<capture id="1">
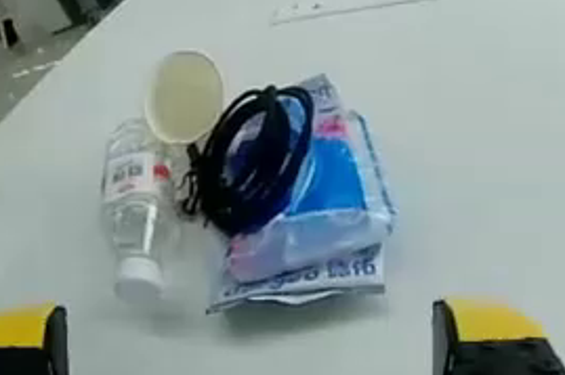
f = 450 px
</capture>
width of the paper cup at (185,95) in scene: 6.5 centimeters
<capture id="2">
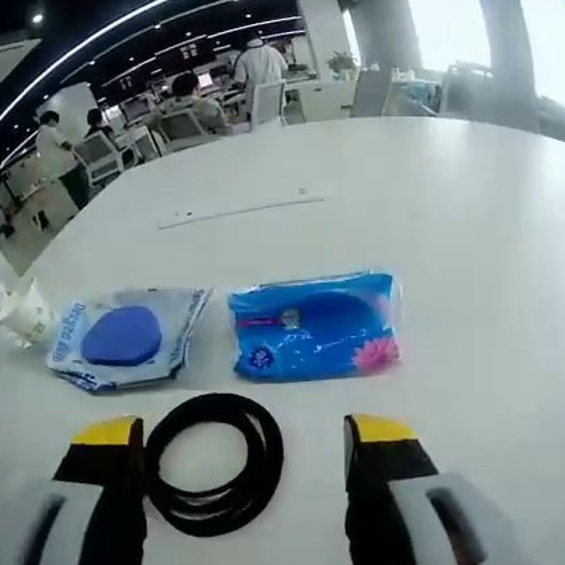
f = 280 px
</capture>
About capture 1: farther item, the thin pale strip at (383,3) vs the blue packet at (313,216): the thin pale strip
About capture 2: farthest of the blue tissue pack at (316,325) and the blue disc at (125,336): the blue disc
